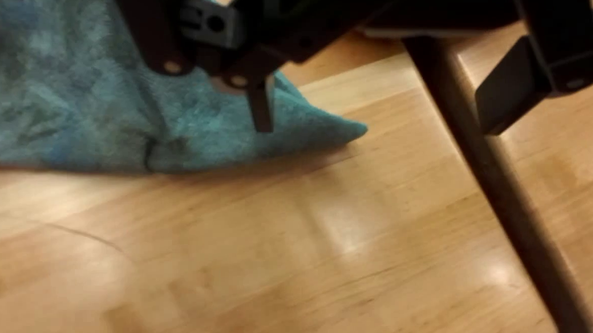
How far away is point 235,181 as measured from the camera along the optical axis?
0.632ft

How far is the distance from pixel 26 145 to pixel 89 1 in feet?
0.261

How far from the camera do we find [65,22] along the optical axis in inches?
7.55

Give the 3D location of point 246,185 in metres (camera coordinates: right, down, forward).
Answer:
(-0.026, 0.010, 0.193)

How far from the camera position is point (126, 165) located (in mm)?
184

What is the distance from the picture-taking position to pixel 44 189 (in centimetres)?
18.2

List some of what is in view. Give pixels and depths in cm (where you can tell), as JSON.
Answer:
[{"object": "teal cloth", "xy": [71, 95], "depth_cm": 18.8}, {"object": "table", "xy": [273, 261]}]

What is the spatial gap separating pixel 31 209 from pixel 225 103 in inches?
4.20

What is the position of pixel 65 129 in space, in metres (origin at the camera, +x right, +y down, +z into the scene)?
(-0.115, -0.018, 0.184)

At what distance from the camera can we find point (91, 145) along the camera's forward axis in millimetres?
182

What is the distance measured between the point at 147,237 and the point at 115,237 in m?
0.015

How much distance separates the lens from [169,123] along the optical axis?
0.612 ft

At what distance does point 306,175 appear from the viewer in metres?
0.197

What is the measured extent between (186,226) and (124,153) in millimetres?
47

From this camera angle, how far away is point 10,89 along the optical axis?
18.6cm
